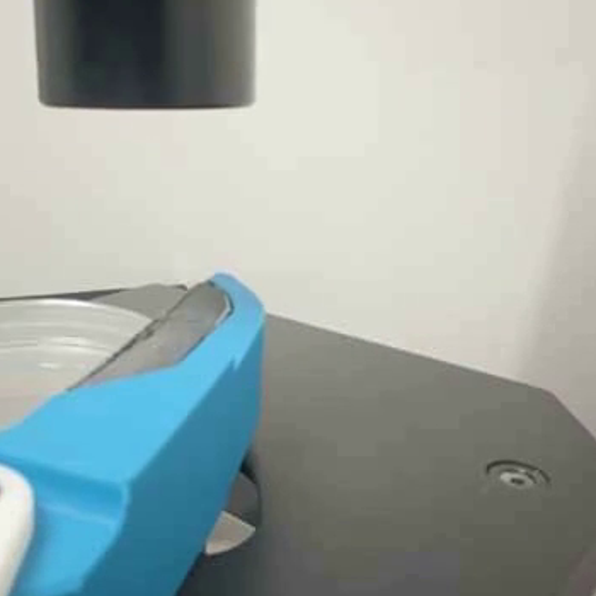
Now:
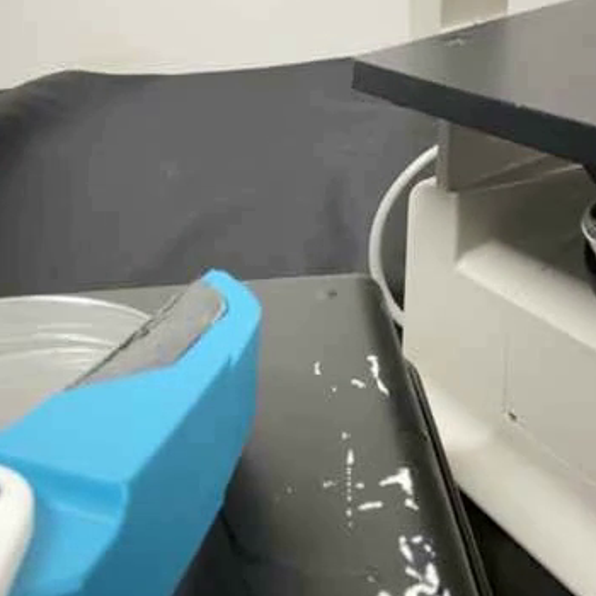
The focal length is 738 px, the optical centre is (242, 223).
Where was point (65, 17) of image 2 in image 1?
out of view
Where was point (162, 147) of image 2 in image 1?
out of view
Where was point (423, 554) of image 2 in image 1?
out of view
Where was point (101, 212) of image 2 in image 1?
out of view
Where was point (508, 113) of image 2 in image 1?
out of view
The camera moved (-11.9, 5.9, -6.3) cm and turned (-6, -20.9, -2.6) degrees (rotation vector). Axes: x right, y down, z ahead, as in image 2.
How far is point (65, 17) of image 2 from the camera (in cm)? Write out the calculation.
Match in image 1: out of view, so can't triangulate
Depth by eye ~ 107.6 cm
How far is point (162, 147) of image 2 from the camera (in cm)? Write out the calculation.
Match in image 1: out of view, so can't triangulate
Depth by eye ~ 79.0 cm
